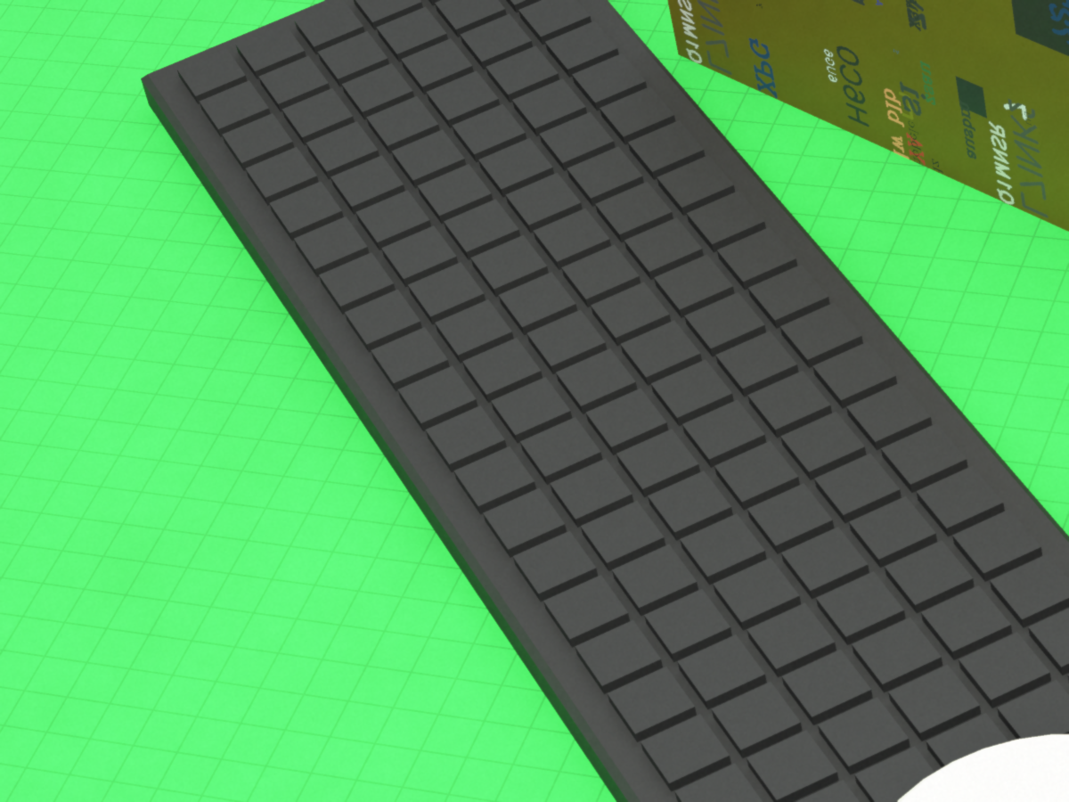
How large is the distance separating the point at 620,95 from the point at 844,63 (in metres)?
0.067

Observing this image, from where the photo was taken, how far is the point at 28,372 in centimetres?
117.2

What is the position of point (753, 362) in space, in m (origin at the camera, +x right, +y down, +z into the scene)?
(0.057, -0.010, 1.094)

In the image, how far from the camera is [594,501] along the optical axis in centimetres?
106.6

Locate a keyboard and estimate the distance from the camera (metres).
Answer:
[633, 399], 1.092 metres

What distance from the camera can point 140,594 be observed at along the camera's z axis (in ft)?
3.596

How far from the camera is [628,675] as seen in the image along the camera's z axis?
101.9 centimetres

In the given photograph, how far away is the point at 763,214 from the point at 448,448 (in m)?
0.118

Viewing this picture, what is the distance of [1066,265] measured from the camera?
3.695 feet

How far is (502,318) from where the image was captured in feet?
3.708

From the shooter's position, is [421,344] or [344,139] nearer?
[421,344]

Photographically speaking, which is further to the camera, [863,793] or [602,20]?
[602,20]

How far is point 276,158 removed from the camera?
119.6cm

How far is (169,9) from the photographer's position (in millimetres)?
1289

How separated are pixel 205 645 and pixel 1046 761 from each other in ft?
0.993

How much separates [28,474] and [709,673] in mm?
224

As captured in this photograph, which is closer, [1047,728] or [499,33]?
[1047,728]

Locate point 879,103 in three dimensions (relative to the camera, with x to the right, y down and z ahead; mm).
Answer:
(96, -82, 1164)
